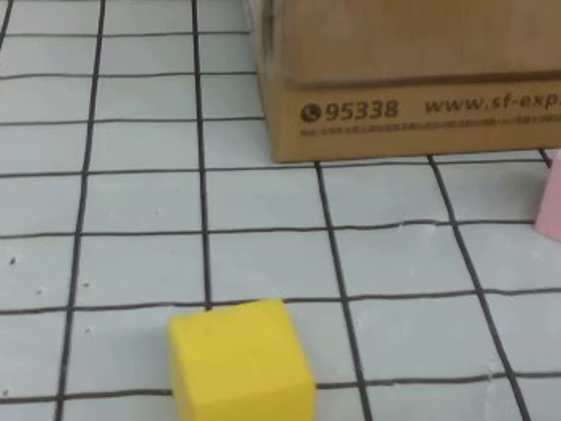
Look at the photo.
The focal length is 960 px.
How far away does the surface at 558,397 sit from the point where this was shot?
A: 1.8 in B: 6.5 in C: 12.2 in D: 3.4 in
C
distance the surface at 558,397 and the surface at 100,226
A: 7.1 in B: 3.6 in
A
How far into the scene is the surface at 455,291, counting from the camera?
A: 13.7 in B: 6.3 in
A
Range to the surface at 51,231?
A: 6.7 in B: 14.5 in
B
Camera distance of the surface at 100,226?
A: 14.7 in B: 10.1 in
A
